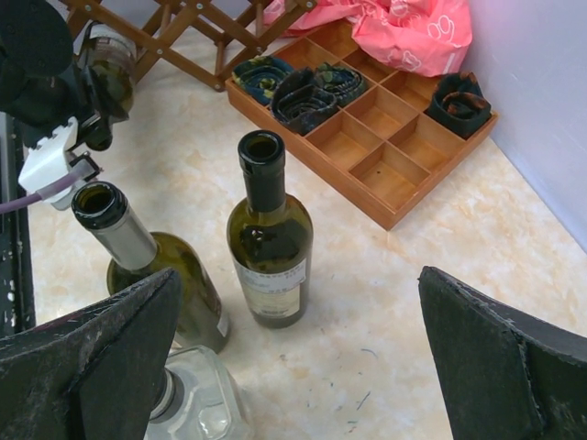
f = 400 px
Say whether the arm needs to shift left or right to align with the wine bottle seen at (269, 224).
Pretty sure it's left.
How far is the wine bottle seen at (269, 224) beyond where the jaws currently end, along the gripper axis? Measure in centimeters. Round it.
Close to 12 centimeters.
